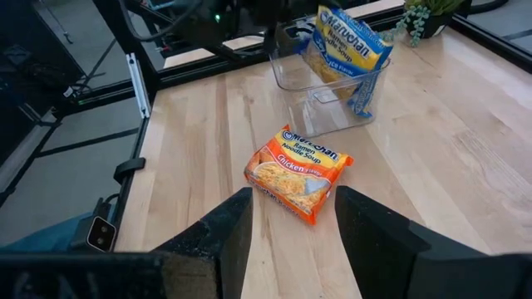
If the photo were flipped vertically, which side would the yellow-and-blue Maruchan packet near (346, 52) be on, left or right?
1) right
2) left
1
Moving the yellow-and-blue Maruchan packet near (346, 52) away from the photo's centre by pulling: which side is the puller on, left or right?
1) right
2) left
1
